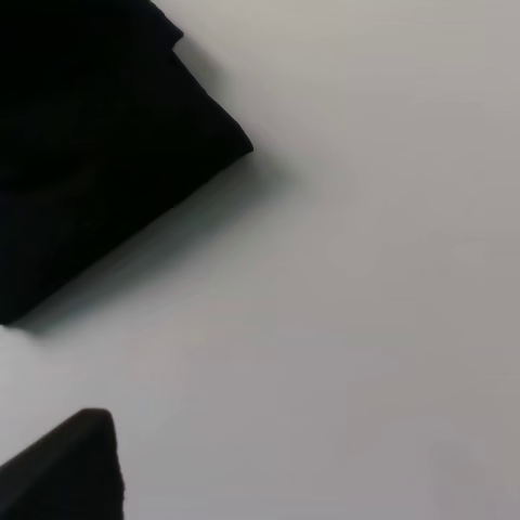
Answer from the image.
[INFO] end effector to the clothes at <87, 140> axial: 0.221 m
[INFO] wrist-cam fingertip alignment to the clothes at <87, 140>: left: 0.129 m / up: 0.008 m
